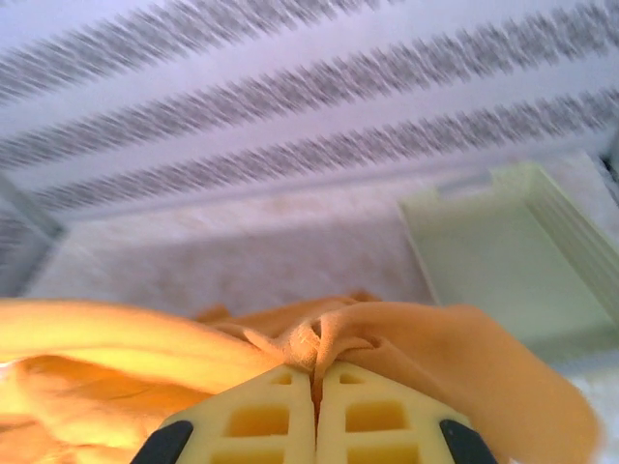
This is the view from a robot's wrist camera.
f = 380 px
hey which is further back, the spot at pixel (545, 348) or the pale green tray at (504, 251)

pale green tray at (504, 251)

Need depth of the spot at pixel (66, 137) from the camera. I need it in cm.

74.0

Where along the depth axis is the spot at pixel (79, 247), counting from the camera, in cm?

85.5

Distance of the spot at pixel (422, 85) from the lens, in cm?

59.3

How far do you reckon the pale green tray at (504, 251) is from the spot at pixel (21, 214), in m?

1.015

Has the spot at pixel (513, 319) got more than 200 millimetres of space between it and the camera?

yes

